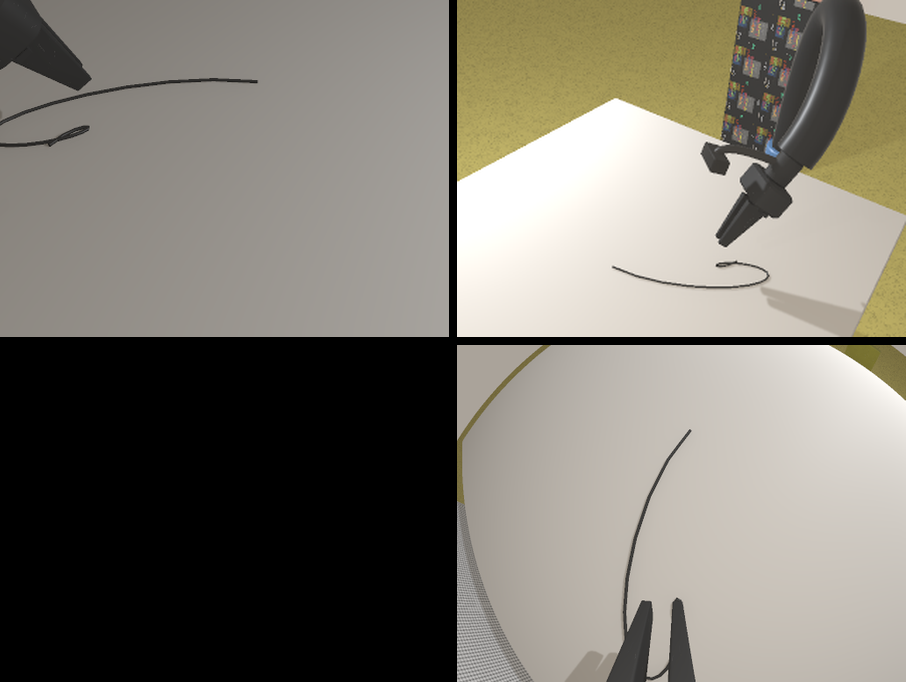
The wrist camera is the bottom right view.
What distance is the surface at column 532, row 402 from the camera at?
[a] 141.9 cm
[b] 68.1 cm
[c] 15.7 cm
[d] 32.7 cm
d
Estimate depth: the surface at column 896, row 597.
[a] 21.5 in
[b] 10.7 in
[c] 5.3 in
c
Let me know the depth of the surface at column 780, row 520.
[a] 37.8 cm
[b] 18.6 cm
b
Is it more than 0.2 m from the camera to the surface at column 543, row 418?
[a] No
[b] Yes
b
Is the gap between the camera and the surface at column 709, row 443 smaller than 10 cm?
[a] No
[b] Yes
a
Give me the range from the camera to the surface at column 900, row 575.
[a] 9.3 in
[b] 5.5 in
b
